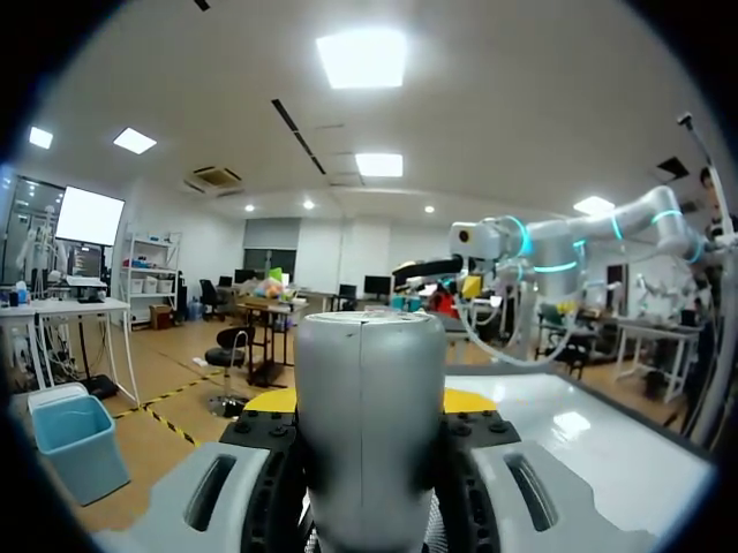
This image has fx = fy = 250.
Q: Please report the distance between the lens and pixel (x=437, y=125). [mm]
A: Pixel (x=437, y=125) sits about 2045 mm away.
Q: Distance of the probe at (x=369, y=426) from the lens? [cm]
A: Somewhere near 6.4 cm.
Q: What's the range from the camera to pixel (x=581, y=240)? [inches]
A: The depth is 14.5 in.
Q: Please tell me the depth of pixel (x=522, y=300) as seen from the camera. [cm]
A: Close to 195.0 cm.
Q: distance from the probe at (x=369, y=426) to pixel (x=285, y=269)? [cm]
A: 529.5 cm or so.
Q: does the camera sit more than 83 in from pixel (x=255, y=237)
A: yes
